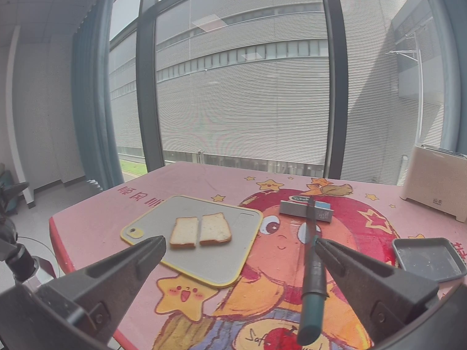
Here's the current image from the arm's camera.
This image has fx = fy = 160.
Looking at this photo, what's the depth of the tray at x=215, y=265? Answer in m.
0.216 m
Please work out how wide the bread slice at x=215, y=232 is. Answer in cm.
5.3 cm
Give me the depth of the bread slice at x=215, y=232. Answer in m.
0.275 m
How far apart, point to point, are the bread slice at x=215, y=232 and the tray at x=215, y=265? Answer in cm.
6.5 cm
